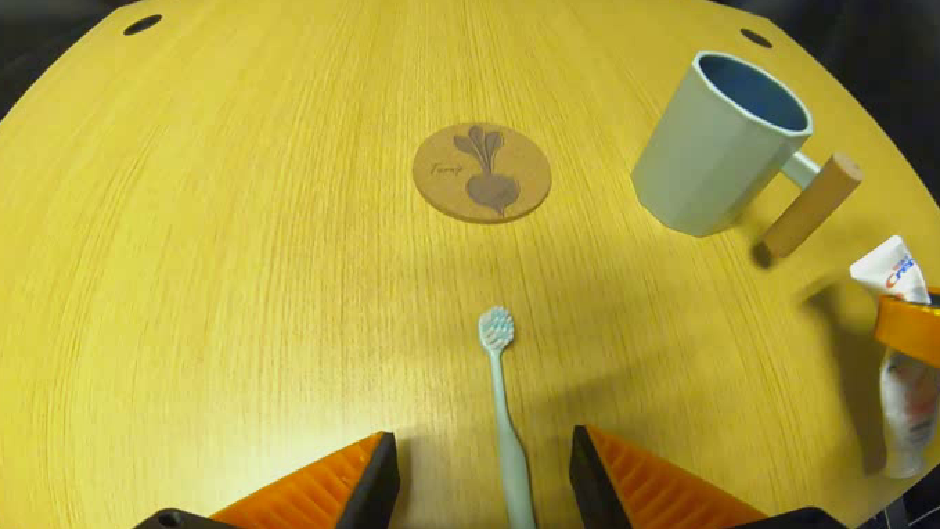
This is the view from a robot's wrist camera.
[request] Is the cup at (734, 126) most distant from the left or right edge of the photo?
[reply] Left.
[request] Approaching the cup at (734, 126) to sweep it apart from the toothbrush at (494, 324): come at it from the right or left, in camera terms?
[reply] Left.
